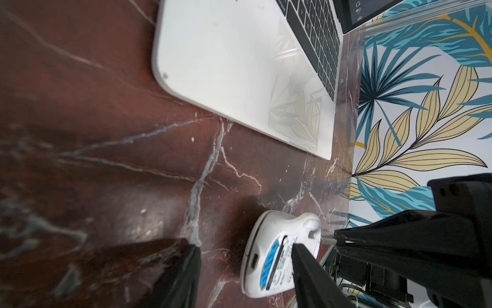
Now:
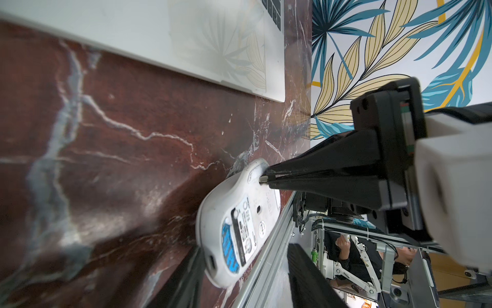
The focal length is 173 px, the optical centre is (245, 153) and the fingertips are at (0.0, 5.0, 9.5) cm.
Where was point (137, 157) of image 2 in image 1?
[233, 188]
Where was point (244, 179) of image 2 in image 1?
[301, 221]
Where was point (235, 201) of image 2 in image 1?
[290, 230]
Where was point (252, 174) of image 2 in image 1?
[308, 223]
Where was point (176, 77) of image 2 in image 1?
[262, 137]
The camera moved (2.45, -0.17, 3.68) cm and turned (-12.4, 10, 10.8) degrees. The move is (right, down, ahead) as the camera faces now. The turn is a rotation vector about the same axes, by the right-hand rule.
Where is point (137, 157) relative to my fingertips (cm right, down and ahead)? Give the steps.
Match in image 1: (233, 188)
Lens distortion: small
Without the rotation = (233, 188) rotated by (12.4, -10, -10.8) degrees = (206, 155)
Shift in x = 206 - 137 = 69 px
Pixels from centre = 206 - 245 = -39 px
Depth = (focal length · move right - pixels from centre · move ahead) / shift = (173 · 2.45 - (-39) · 3.68) / 69 = (423.85 - (-143.52)) / 69 = 567.37 / 69 = 8.2 cm
Right of the camera = (x - centre x) · depth / focal length = (137 - 245) · 8.2 / 173 = -5.1 cm
Down from the camera = (y - centre y) · depth / focal length = (157 - 153) · 8.2 / 173 = 0.2 cm
Offset = (right, down, depth) - fingertips = (-5.1, 0.2, 8.2) - (0.0, 5.0, 9.5) = (-5.1, -4.8, -1.3) cm
If I closed now, would that point be between the fingertips? no
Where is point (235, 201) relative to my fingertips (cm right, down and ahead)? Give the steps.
Match in image 1: (290, 230)
Lens distortion: small
Without the rotation = (290, 230) rotated by (12.4, -10, -10.8) degrees = (266, 181)
Shift in x = 266 - 235 = 31 px
Pixels from centre = 266 - 245 = 21 px
Depth = (focal length · move right - pixels from centre · move ahead) / shift = (173 · 2.45 - 21 · 3.68) / 31 = (423.85 - 77.28) / 31 = 346.57 / 31 = 11.2 cm
Right of the camera ≈ -0.6 cm
Down from the camera ≈ 2.9 cm
Offset = (right, down, depth) - fingertips = (-0.6, 2.9, 11.2) - (0.0, 5.0, 9.5) = (-0.6, -2.1, 1.7) cm
If I closed now, would that point be between the fingertips? no
